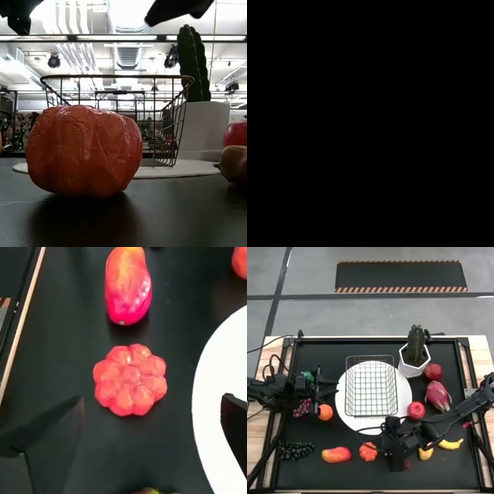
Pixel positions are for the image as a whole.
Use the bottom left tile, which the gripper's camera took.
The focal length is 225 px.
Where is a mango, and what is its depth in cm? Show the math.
Location: (128, 284)
Edge pixels: (105, 286), (151, 286)
Size in pixels = 151 − 105 = 46 px
Physical size ≈ 5.4 cm
Distance from the camera = focal length × physical size / size in pixels = 225 × 5.4 / 46 = 26.4 cm
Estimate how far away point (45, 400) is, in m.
0.253
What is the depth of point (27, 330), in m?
0.285
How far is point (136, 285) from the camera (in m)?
0.258
